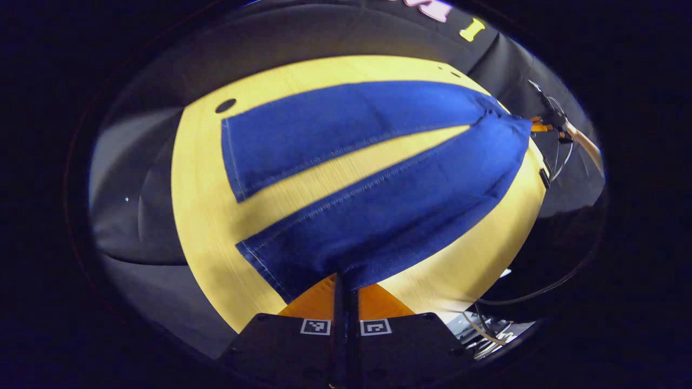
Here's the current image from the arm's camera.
(1) How far is pixel column 385, row 316 from where the picture was taken in m?
Solution: 0.066 metres
(2) How far is pixel column 354, row 151 from where the picture was taken in m?
Solution: 0.246 metres
(3) How far is pixel column 380, row 132 from where the picture was taken in m?
Solution: 0.264 metres
(4) How far is pixel column 365, row 222 from where the picture was taken in m?
Solution: 0.205 metres
(5) How far is pixel column 323, row 294 from where the picture was taken in m?
Solution: 0.096 metres
(6) How far is pixel column 437, row 132 from where the picture was taken in m?
Solution: 0.283 metres
(7) Estimate the camera's range to pixel column 335, row 155. Give it in m.
Solution: 0.239 metres
(8) How far apart, point to point, are pixel column 354, row 151 and pixel column 385, row 316 in m?
Solution: 0.233 metres
